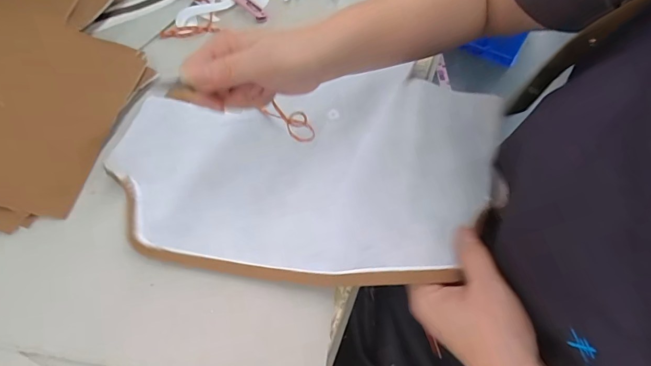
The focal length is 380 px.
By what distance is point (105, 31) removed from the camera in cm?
49.4

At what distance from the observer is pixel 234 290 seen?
31.0 cm

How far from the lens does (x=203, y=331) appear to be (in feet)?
0.972

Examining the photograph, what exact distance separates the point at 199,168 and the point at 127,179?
6.7 cm

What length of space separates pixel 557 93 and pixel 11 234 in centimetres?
47.3

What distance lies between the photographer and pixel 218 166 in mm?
379

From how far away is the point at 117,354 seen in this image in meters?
0.288

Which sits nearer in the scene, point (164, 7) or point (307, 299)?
point (307, 299)

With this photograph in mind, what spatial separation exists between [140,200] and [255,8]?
0.314 meters

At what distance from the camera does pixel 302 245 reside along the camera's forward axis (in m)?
0.318

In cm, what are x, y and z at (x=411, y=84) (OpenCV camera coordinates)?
(7.9, -9.0, 34.7)

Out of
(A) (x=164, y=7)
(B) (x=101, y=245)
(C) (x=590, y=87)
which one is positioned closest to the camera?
(C) (x=590, y=87)

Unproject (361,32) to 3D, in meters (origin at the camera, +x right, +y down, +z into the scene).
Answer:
(0.028, -0.117, 0.293)

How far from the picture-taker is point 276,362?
0.282 metres

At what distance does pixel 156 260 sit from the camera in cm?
32.4

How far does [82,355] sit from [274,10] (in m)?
0.449

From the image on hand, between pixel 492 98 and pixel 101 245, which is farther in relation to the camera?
pixel 492 98

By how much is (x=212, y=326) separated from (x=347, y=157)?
18.7 centimetres

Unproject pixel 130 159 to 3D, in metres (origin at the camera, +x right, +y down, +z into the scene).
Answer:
(-0.195, -0.023, 0.373)

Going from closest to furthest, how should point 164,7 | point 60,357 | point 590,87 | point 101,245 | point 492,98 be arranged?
point 590,87 < point 60,357 < point 101,245 < point 492,98 < point 164,7

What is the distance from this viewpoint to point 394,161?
325 millimetres

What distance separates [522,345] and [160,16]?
1.801 ft

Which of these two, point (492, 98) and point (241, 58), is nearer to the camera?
point (241, 58)
